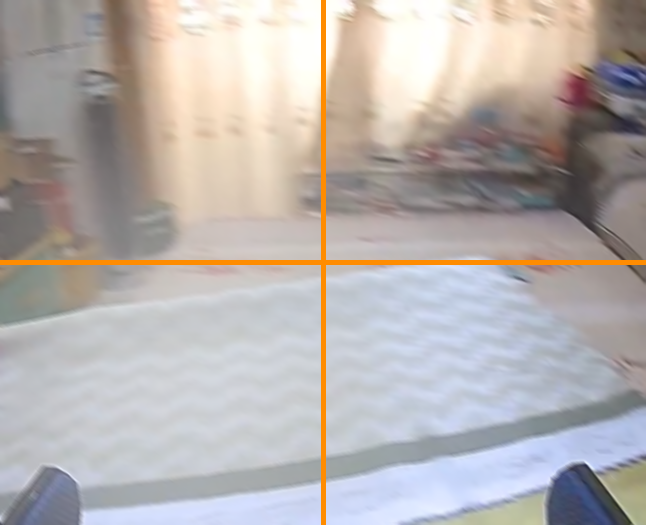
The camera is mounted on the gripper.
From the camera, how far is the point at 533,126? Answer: 9.3 ft
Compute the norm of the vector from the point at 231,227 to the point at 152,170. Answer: 2.0 ft
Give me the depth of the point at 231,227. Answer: 8.8 ft
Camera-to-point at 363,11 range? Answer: 8.9 ft
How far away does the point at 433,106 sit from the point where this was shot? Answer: 9.4 ft
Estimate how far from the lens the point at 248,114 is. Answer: 9.5 ft
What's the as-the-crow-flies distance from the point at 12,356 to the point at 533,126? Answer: 9.4 ft
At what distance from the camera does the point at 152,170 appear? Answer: 9.6 ft
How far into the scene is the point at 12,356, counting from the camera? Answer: 1.6 ft
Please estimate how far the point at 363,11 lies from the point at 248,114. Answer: 2.6 ft
